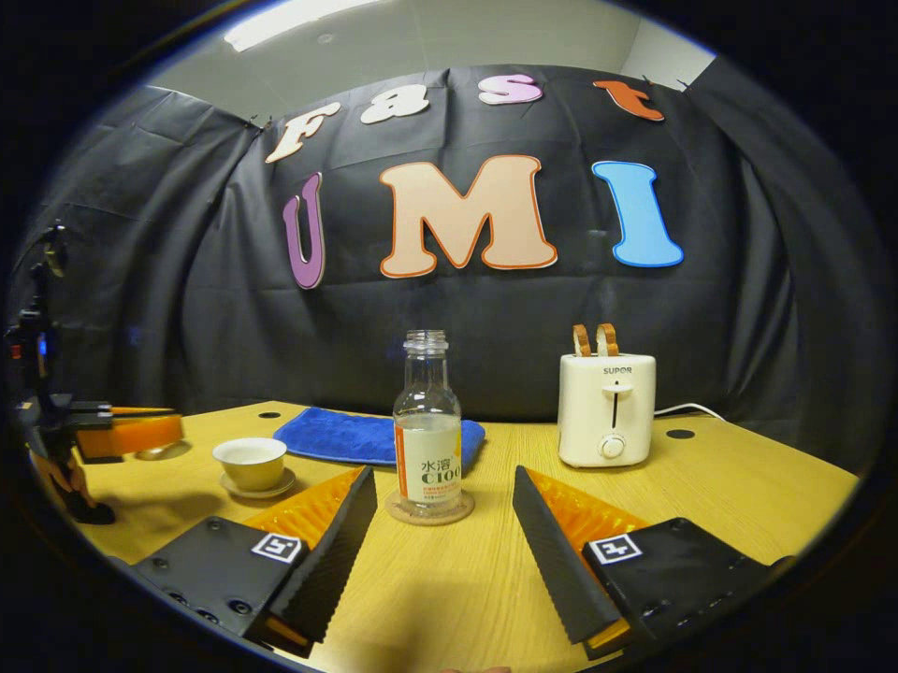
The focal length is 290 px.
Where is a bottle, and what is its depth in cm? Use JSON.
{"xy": [425, 408], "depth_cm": 25.0}
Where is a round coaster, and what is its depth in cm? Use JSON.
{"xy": [396, 510], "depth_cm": 24.4}
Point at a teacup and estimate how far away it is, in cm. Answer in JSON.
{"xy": [250, 465], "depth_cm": 21.8}
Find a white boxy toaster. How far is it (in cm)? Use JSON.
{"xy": [607, 381], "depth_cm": 32.5}
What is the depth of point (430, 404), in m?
0.252
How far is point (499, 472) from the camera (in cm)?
34.5
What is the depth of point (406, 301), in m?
0.587
